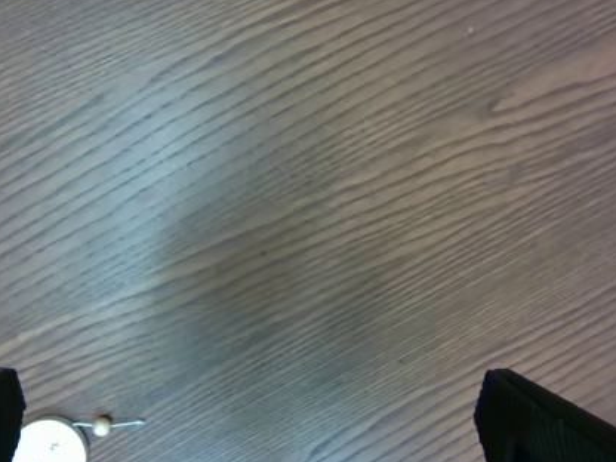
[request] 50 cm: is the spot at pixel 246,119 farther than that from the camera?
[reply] No
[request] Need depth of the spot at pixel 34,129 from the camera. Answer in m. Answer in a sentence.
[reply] The spot at pixel 34,129 is at a depth of 0.290 m.
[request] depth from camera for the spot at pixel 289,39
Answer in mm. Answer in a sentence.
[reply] Seen from the camera, the spot at pixel 289,39 lies at a depth of 326 mm.
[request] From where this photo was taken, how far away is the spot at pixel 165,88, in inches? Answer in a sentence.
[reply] The spot at pixel 165,88 has a depth from the camera of 12.1 in.
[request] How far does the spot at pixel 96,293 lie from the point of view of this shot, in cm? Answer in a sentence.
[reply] Relative to the camera, the spot at pixel 96,293 sits at a depth of 30.6 cm.
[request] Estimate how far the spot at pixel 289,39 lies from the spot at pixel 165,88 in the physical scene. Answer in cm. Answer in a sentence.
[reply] Measured point to point, the spot at pixel 165,88 and the spot at pixel 289,39 are 9.1 cm apart.
